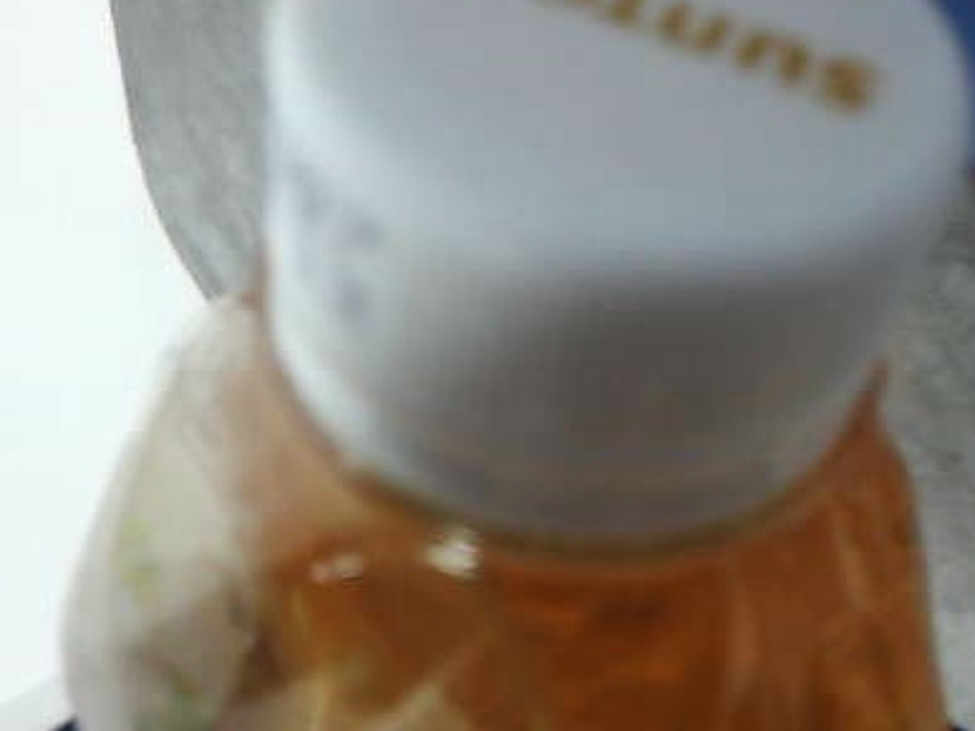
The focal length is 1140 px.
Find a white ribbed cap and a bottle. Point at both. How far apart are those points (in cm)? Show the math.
White ribbed cap: at (621, 119), depth: about 16.0 cm
Bottle: at (525, 530), depth: about 18.5 cm
Difference across the image: about 6.4 cm
Depth difference = 18.5 - 16.0 = 2.5 cm
Straight-line distance = sqrt(difference across the image^2 + depth difference^2) = sqrt(6.4^2 + 2.5^2) = 6.9 cm
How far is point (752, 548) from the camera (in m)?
0.213
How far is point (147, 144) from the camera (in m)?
0.754
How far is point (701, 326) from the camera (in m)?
0.199
